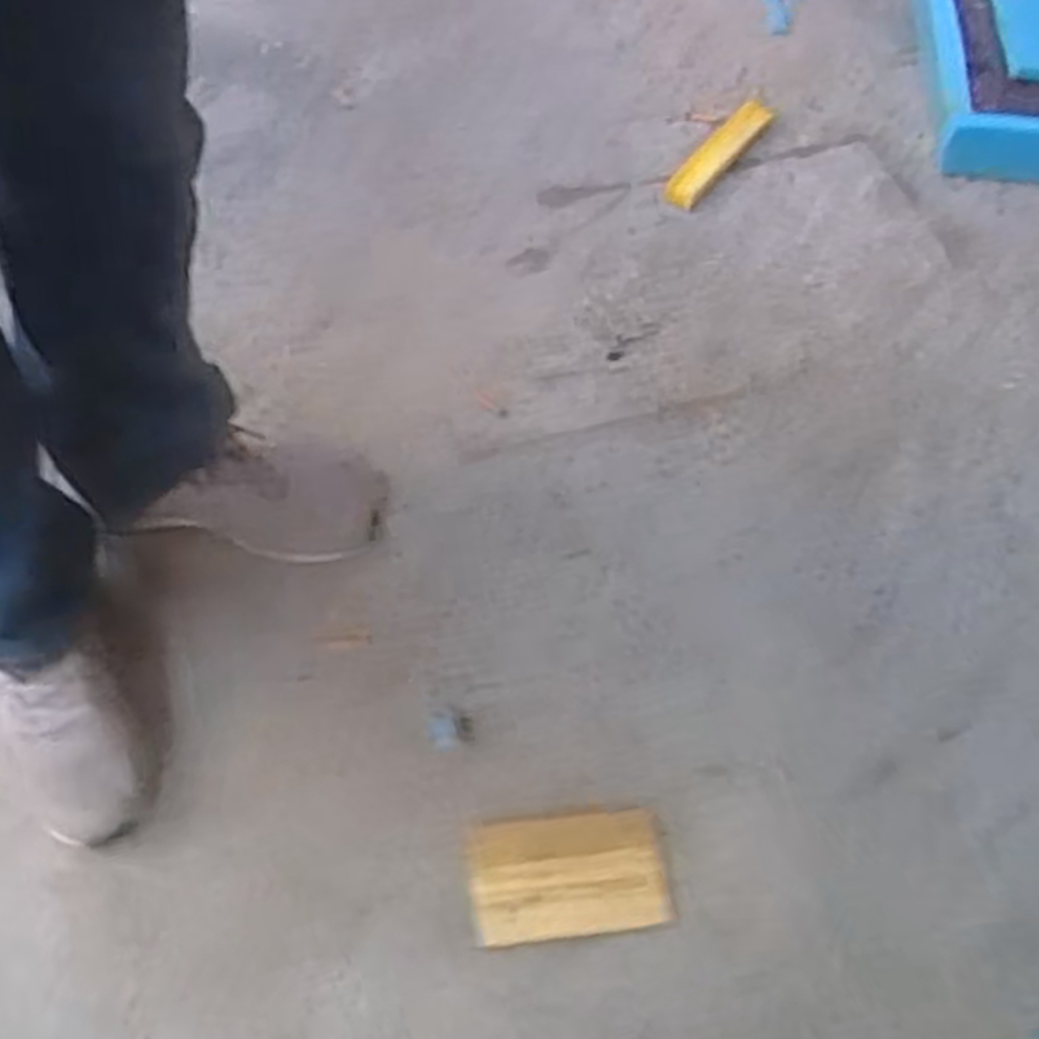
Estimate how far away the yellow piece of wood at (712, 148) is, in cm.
132.1
